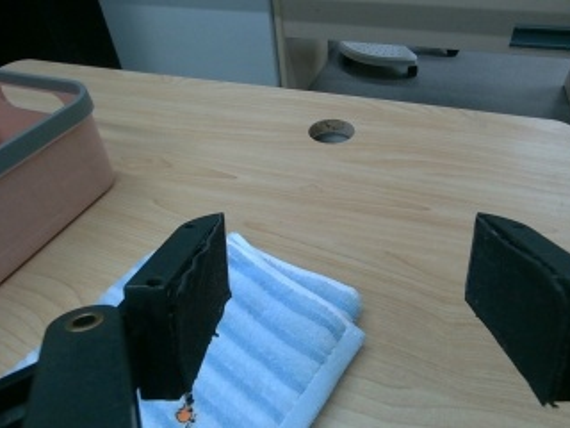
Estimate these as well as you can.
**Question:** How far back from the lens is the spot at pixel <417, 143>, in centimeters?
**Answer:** approximately 38.2 centimeters

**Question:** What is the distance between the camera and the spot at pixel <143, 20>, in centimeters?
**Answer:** approximately 153.1 centimeters

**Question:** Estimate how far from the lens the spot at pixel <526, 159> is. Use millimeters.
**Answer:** approximately 347 millimeters

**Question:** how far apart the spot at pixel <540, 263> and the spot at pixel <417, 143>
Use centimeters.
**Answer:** approximately 33.3 centimeters

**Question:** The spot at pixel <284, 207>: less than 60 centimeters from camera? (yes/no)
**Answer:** yes

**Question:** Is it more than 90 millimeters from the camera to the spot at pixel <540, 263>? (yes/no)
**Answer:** no

